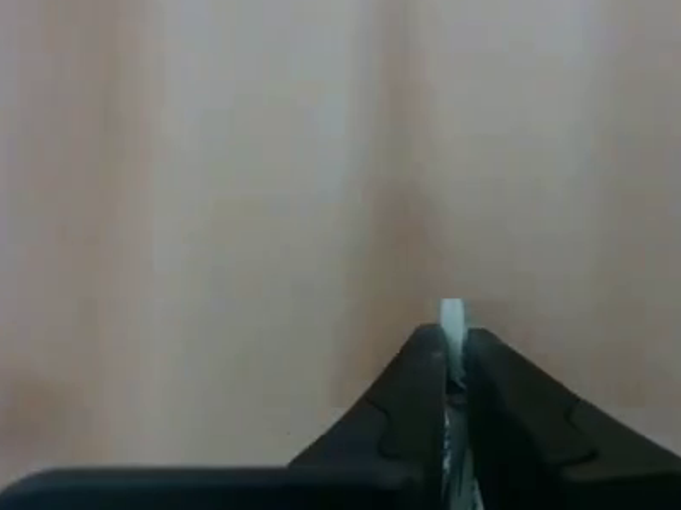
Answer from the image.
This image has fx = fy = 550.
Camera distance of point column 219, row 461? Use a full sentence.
Point column 219, row 461 sits 0.110 meters from the camera.
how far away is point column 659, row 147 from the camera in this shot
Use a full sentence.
The z-distance from the camera to point column 659, row 147 is 0.108 meters.
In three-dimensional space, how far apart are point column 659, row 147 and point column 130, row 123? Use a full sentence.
The 3D distance between point column 659, row 147 and point column 130, row 123 comes to 0.106 meters.
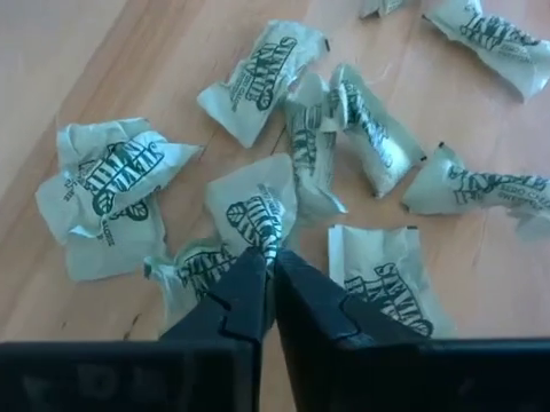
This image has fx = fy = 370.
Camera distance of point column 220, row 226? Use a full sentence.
Point column 220, row 226 sits 0.117 meters from the camera.
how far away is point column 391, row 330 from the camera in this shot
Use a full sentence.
The z-distance from the camera to point column 391, row 330 is 0.065 meters.
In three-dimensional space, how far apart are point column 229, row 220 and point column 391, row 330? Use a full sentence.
The 3D distance between point column 229, row 220 and point column 391, row 330 comes to 0.063 meters.
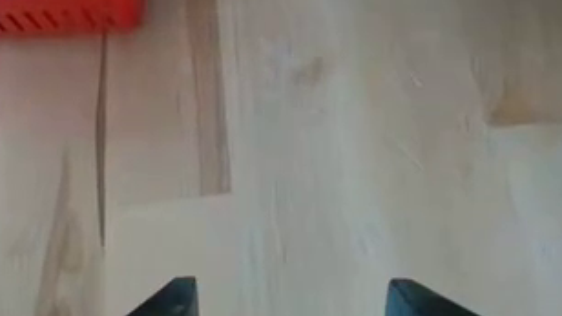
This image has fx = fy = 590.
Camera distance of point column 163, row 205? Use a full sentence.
Point column 163, row 205 sits 0.195 meters from the camera.
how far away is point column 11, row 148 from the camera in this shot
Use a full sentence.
The z-distance from the camera to point column 11, row 148 is 0.207 meters.
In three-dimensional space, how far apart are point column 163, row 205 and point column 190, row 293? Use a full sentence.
The 3D distance between point column 163, row 205 and point column 190, row 293 comes to 0.101 meters.
